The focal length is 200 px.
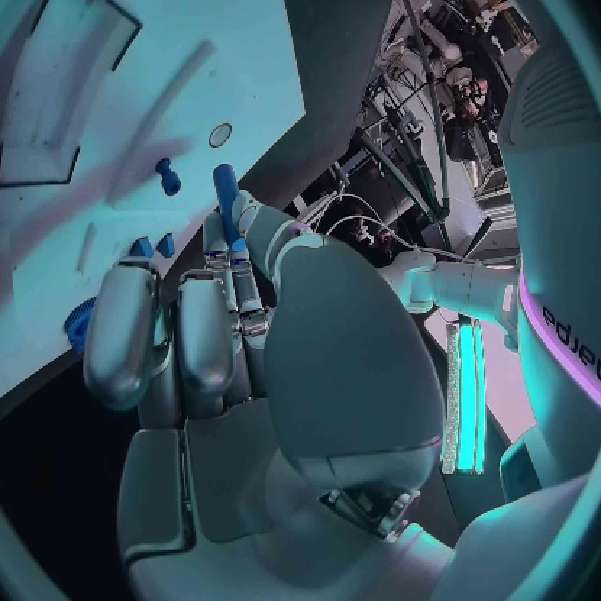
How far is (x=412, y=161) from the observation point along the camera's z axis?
0.545 meters

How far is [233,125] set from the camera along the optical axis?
0.132 meters

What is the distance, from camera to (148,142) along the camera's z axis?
0.264 feet

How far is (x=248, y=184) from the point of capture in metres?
0.263

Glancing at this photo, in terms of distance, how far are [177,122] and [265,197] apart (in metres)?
0.303

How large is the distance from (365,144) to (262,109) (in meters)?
0.485

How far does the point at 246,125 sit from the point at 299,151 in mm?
176

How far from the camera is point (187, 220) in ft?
0.676

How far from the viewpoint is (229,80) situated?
0.301ft

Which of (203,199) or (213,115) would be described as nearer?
(213,115)

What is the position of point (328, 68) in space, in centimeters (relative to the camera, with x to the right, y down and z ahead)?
(3.5, -19.8, 15.0)

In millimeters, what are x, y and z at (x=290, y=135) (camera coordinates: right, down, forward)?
(-11, -180, 228)

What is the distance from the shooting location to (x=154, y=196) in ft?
0.403

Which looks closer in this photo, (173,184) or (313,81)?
(173,184)

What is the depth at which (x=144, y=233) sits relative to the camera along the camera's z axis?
0.482 feet

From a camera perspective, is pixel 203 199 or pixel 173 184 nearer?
pixel 173 184

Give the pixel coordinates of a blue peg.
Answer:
(225, 199)

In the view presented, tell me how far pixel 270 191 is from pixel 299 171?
8.7 cm
